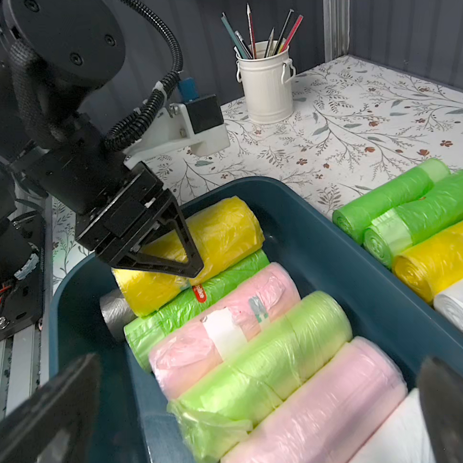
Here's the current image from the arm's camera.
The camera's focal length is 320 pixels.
the green roll at x=174, y=312 forward distance from tips along the gripper's pointing direction: 14.8 cm.
fingers to the grey roll at x=114, y=312 forward along the gripper's axis: 15.8 cm.
sideways move to the grey roll at x=114, y=312: 13.9 cm to the left.
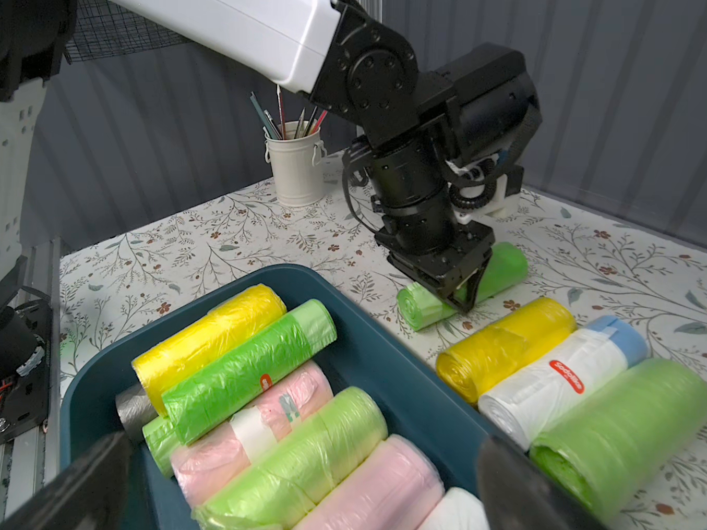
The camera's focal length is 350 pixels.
the dark teal storage box at x=361, y=338 forward distance from tips along the gripper's pointing direction: 19.0 cm.
sideways move to the dark teal storage box at x=361, y=338: 4.8 cm to the right.
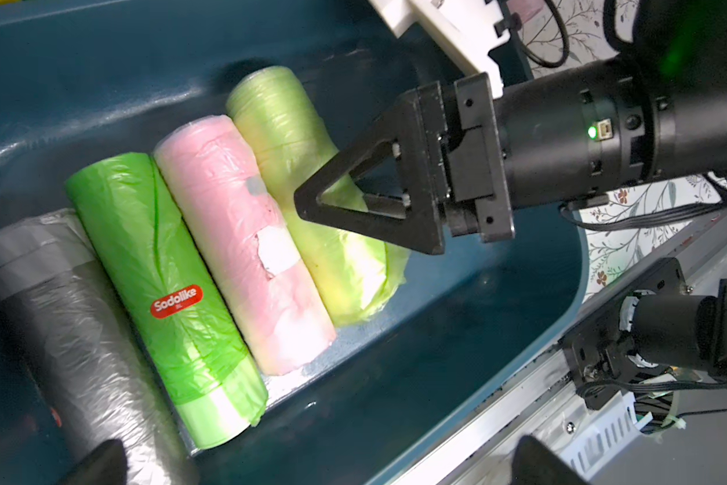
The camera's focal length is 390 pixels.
the pink roll at x=236, y=227 forward distance from tips along the gripper's pointing direction: 11.6 cm.
sideways move to the pale green roll at x=283, y=130: 1.8 cm to the left.
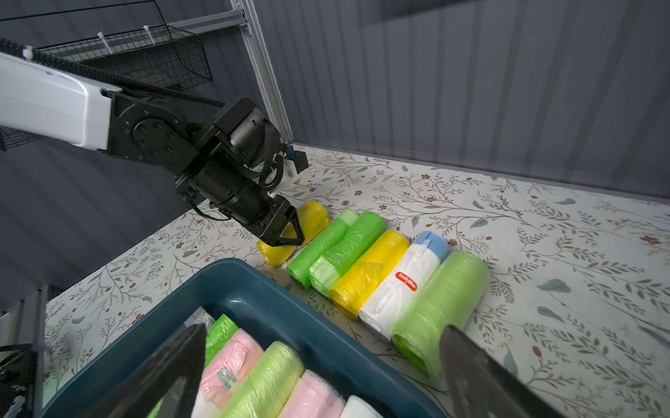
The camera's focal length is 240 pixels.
the dark teal storage box at x=254, y=289 forward distance from tips along the gripper's pointing direction: 18.1 cm.
sideways move to the dark teal storage box at x=254, y=289: 10.0 cm to the left.
